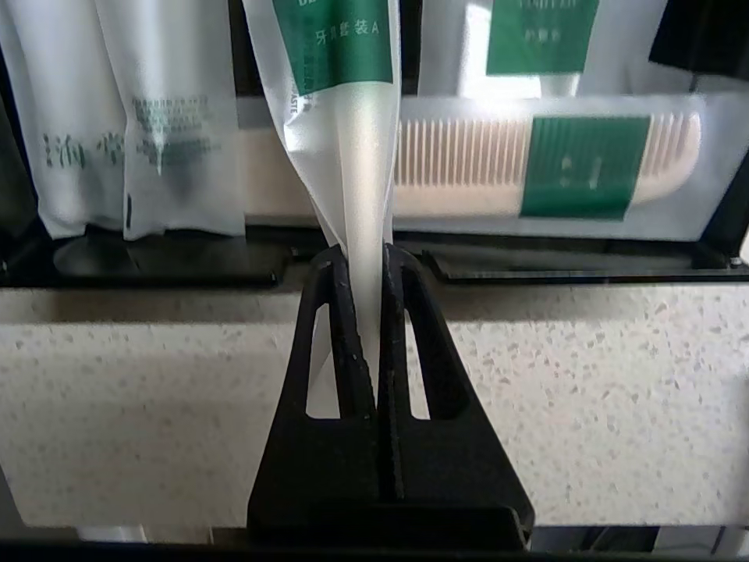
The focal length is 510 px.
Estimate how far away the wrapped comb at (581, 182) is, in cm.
13.9
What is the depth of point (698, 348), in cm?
20.1
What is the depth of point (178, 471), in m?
0.232
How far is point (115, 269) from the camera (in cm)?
13.9
